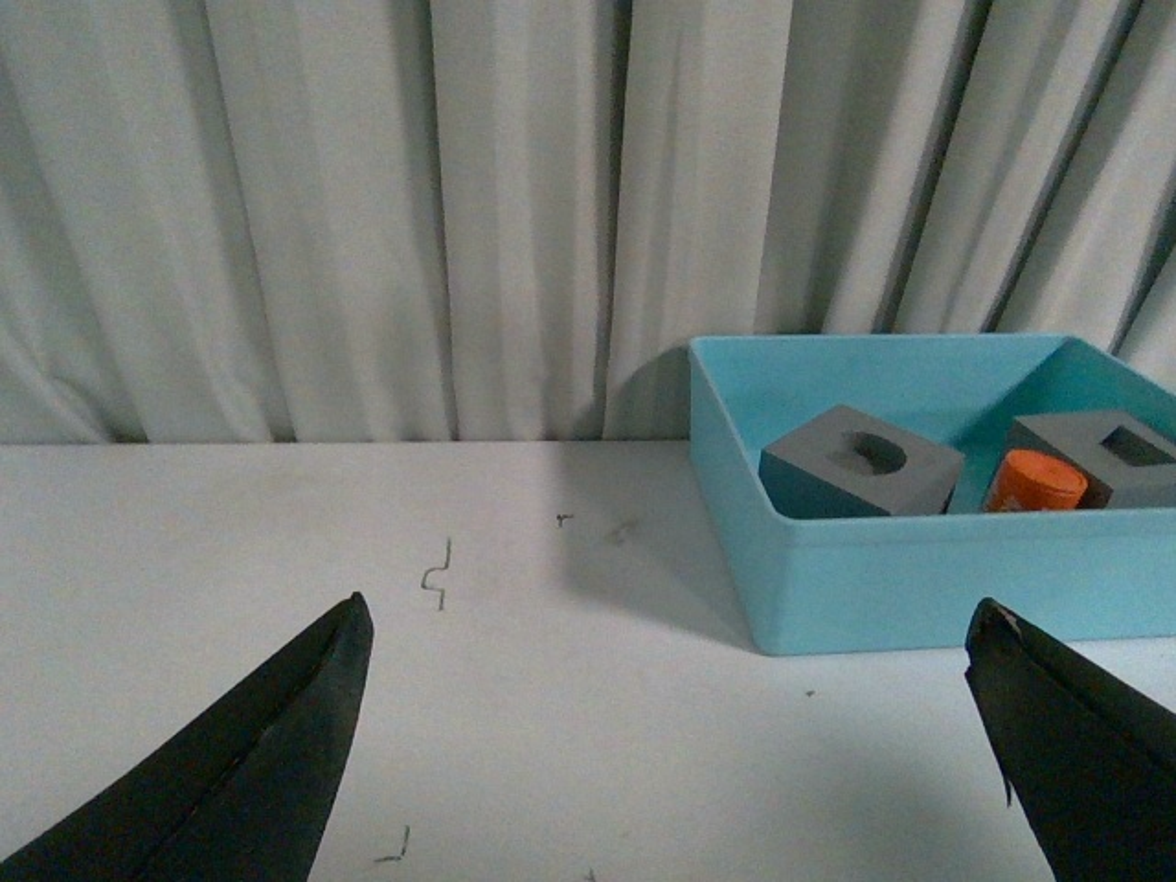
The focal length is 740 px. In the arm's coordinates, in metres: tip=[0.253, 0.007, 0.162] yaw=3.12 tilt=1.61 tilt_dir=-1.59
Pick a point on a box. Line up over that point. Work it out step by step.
Box: at (919, 572)
Going straight down, the gripper lands: below the picture
Offset right in the picture ≈ 0.172 m
Offset up in the picture ≈ 0.230 m
Picture right, in the arm's axes = (cos(yaw), sin(yaw)) = (cos(3.12), sin(3.12)) = (-1.000, 0.022)
Picture up, in the arm's axes = (-sin(yaw), cos(yaw)) = (-0.022, -1.000)
Move = offset right * picture right + offset up * picture up = 0.172 * (-1.000, 0.022) + 0.230 * (-0.022, -1.000) = (-0.177, -0.226) m
New position = tip + move = (0.253, 0.007) + (-0.177, -0.226) = (0.076, -0.219) m
Distance to move = sqrt((-0.177)^2 + (-0.226)^2) = 0.287 m
Already lined up (within 0.02 m)? 0.287 >= 0.02, so no
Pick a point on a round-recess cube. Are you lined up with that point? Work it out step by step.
Round-recess cube: at (862, 462)
Going straight down, the gripper lands: below the picture
Offset right in the picture ≈ 0.170 m
Offset up in the picture ≈ 0.324 m
Picture right, in the arm's axes = (cos(yaw), sin(yaw)) = (cos(3.12), sin(3.12)) = (-1.000, 0.022)
Picture up, in the arm's axes = (-sin(yaw), cos(yaw)) = (-0.022, -1.000)
Move = offset right * picture right + offset up * picture up = 0.170 * (-1.000, 0.022) + 0.324 * (-0.022, -1.000) = (-0.177, -0.320) m
New position = tip + move = (0.253, 0.007) + (-0.177, -0.320) = (0.076, -0.313) m
Distance to move = sqrt((-0.177)^2 + (-0.320)^2) = 0.366 m
Lined up (within 0.02 m)? 0.366 >= 0.02, so no
